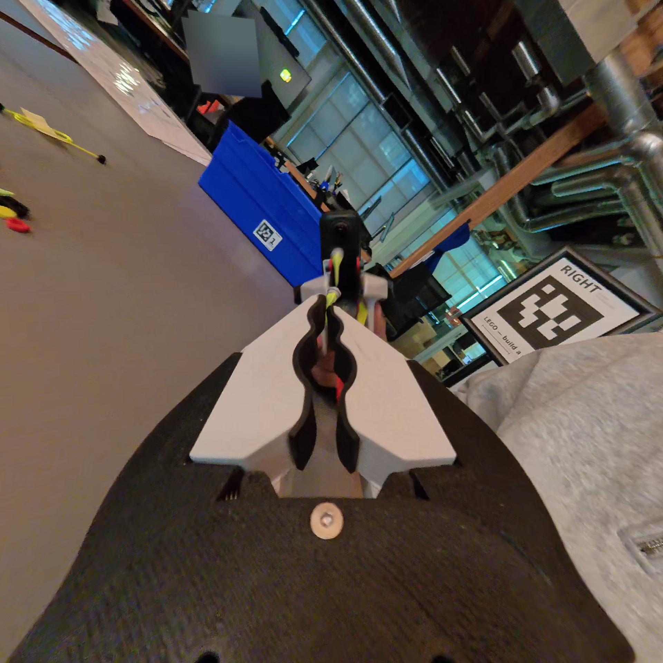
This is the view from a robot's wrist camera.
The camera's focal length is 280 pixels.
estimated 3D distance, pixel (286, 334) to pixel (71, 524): 105 millimetres
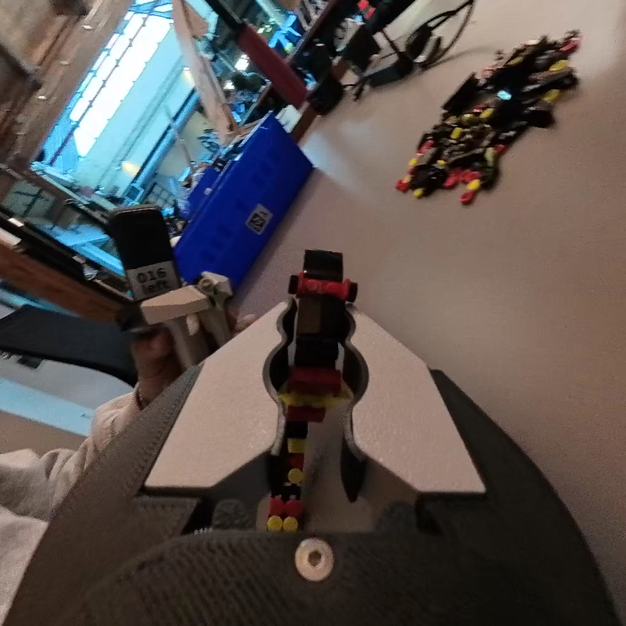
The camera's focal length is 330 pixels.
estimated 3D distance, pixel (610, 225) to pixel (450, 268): 71 millimetres
